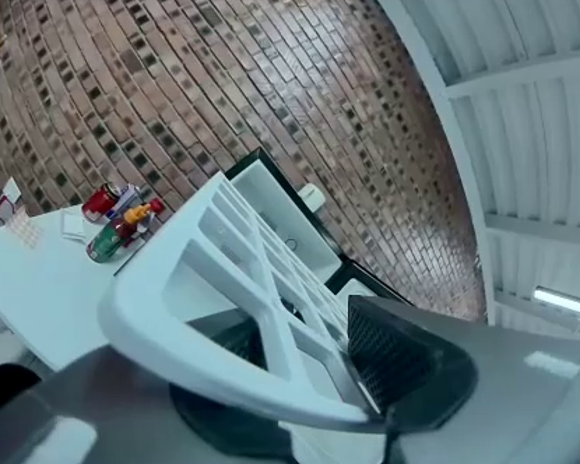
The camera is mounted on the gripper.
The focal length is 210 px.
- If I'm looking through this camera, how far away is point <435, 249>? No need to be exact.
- 136 cm
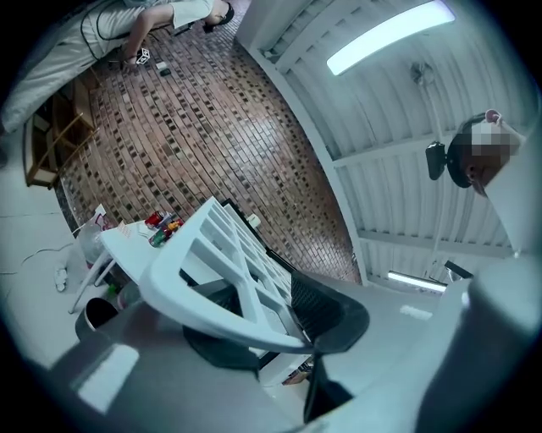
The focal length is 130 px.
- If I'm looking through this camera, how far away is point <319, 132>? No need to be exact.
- 163 cm
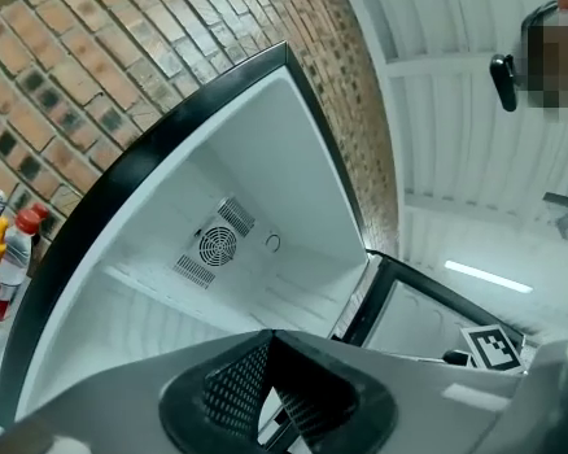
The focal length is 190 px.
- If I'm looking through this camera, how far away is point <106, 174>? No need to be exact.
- 9 cm
